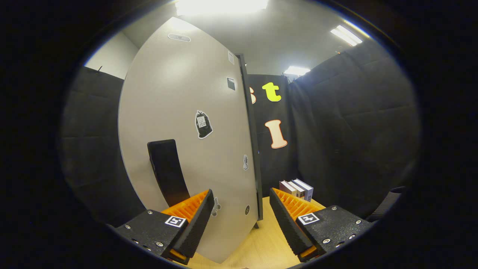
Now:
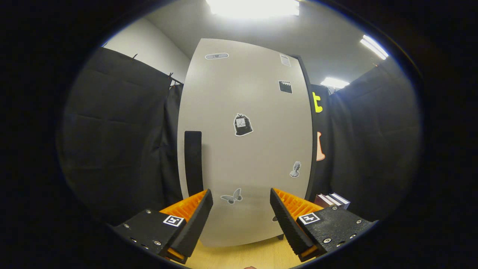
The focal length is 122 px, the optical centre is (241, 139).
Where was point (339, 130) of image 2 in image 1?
[299, 117]
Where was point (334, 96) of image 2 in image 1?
[292, 84]
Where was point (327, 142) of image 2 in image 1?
[288, 129]
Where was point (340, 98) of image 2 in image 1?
[299, 86]
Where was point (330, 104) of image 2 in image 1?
[289, 92]
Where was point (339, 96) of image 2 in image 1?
[298, 84]
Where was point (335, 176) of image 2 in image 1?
[301, 161]
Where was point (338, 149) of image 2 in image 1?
[300, 135]
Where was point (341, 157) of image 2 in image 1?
[304, 143]
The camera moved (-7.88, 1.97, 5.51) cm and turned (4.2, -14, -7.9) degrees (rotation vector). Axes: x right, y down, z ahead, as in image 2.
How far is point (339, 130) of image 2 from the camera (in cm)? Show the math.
In image 1: (299, 117)
Lens distortion: too large to triangulate
Depth by eye ≈ 91.7 cm
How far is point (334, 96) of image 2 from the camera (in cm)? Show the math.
In image 1: (292, 84)
Lens distortion: too large to triangulate
Depth by eye ≈ 99.9 cm
